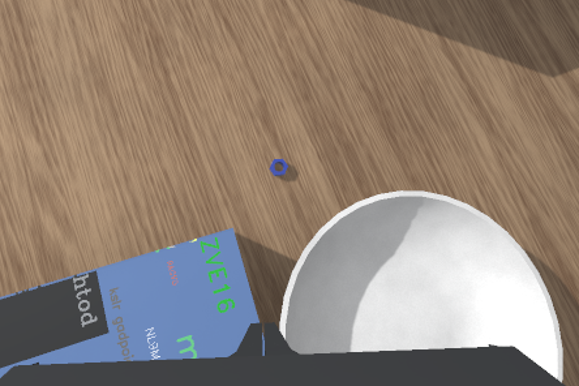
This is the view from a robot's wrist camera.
> Say how far the tool tip is from the spot at (21, 110).
A) 0.872 m
B) 0.195 m
C) 0.413 m
B)
> Based on the wrist camera, what up or down move of the end effector aligns it with the nut at (281, 162)?
A) 0.059 m up
B) 0.059 m down
A)
> Tell me the sideways distance I'd have to cover to line up with the bowl at (417, 283).
A) 0.093 m to the left
B) 0.093 m to the right
B)
> Is the tool tip left of the nut at (281, 162)?
A) Yes
B) No
A)
> How far forward, along the gripper's axis, is the bowl at (417, 283) from the tips of the jaws?
A) 0.350 m
B) 0.045 m
C) 0.089 m
D) 0.176 m
C)
